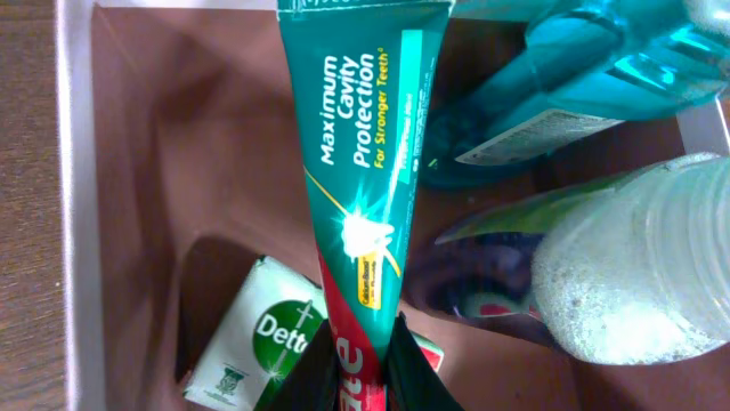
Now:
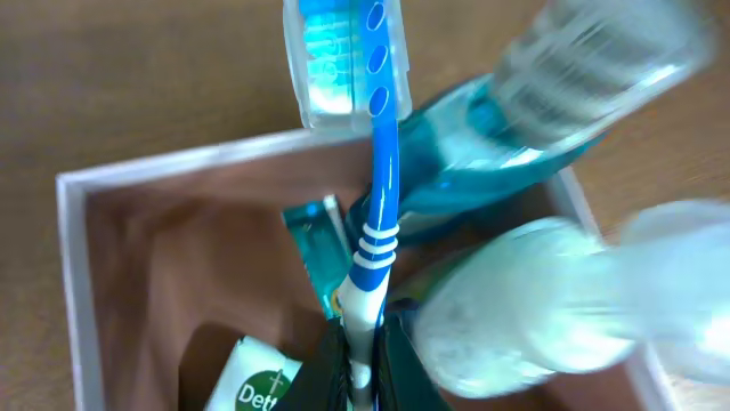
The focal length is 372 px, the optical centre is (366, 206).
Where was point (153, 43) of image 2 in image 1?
out of view
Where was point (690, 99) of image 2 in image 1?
out of view
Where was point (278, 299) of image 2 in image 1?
[308, 222]
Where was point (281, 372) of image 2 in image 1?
[310, 304]
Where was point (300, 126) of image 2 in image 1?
hidden
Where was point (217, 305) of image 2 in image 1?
[233, 217]
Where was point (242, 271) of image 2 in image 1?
[268, 181]
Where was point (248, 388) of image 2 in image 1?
[269, 319]
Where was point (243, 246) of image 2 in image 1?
[272, 152]
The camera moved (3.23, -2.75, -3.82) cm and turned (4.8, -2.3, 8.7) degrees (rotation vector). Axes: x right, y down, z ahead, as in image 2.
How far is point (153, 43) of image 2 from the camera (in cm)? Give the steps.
Match in image 1: out of view, so can't triangulate
Depth: about 24.7 cm
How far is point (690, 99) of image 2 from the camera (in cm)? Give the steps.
Match in image 1: out of view, so can't triangulate
Depth: about 31.9 cm
